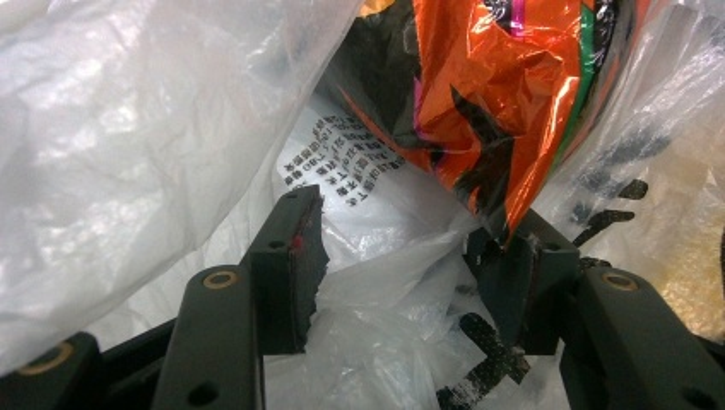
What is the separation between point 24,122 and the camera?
0.452 feet

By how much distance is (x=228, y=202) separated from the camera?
0.158 meters

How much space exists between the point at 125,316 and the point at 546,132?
155 millimetres

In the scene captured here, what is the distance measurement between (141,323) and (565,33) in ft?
0.526

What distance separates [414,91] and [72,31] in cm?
17.2

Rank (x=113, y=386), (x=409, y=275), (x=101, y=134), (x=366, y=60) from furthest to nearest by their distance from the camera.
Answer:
(x=101, y=134), (x=409, y=275), (x=366, y=60), (x=113, y=386)

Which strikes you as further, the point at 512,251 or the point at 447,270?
the point at 447,270

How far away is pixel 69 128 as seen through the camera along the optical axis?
0.144m

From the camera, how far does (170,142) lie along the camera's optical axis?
15.6 centimetres

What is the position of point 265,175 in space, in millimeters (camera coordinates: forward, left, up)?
(160, 42, 13)

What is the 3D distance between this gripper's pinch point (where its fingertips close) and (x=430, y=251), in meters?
0.022

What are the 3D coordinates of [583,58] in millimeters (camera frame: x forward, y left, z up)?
(69, -41, 27)

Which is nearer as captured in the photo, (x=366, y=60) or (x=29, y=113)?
(x=366, y=60)

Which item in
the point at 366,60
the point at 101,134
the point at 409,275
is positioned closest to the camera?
the point at 366,60

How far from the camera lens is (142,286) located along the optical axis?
0.144m

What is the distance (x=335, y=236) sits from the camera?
13.0 cm

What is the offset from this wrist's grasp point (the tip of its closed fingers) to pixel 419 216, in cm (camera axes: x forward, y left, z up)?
(1.8, -1.0, -0.2)

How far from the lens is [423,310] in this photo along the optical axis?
12.6 centimetres

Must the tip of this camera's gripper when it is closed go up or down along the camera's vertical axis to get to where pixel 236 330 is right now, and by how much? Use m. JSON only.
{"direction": "down", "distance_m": 0.018}

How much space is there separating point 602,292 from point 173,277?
14.4cm

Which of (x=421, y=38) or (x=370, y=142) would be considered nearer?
(x=421, y=38)

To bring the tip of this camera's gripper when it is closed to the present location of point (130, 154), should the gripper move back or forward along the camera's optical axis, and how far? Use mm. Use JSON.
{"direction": "forward", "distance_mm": 38}

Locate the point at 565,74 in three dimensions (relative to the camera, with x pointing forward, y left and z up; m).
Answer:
(0.069, -0.038, 0.024)

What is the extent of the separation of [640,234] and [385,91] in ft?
0.429

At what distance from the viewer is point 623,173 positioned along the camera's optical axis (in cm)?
15.9

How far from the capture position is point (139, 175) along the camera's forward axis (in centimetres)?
14.8
